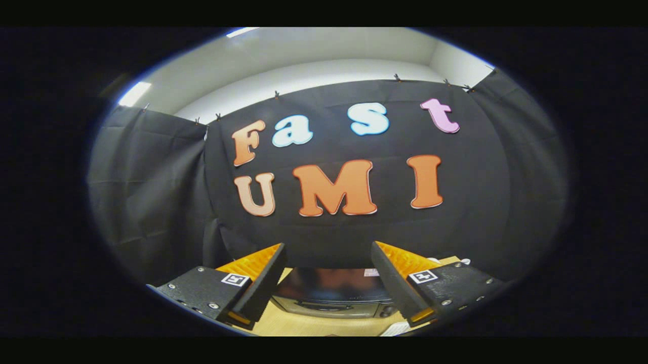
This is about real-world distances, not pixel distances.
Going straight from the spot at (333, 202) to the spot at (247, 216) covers 530 mm.
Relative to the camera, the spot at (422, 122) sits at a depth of 617 mm.
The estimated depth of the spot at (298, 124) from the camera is 741 mm.
